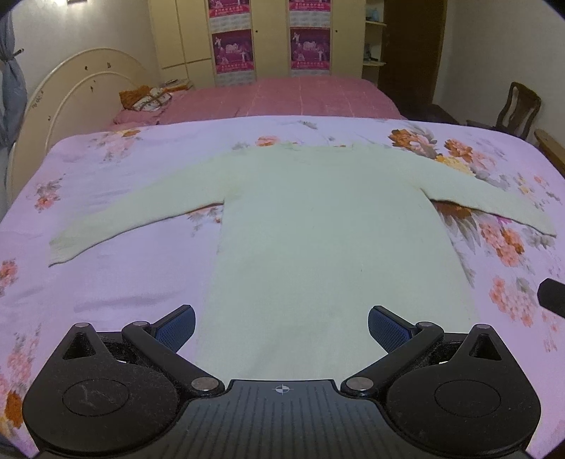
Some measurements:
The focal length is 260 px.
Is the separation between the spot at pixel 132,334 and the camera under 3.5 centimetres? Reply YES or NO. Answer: NO
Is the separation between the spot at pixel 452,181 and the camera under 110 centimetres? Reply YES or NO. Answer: YES
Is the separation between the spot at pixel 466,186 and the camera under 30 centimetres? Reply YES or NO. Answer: NO
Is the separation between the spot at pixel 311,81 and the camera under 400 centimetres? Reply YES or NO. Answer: YES
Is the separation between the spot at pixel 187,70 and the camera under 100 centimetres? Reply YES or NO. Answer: NO
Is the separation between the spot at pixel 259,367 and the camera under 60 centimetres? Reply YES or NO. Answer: YES
